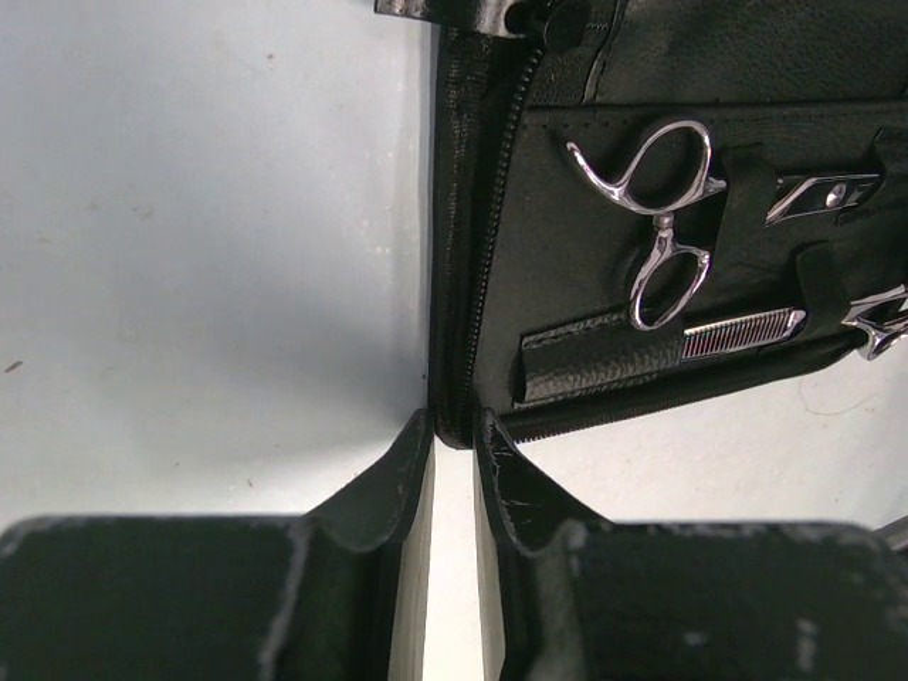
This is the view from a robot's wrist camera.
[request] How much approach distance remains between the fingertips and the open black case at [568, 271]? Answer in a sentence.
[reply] The remaining forward travel before the fingers are even with the open black case at [568, 271] is 1.7 centimeters.
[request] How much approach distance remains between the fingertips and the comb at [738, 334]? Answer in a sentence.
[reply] The remaining forward travel before the fingers are even with the comb at [738, 334] is 3.0 centimeters.
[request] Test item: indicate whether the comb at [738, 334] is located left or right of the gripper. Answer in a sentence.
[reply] To bring the tool in line with the comb at [738, 334], nudge it right.
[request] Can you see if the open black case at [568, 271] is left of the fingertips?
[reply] No.
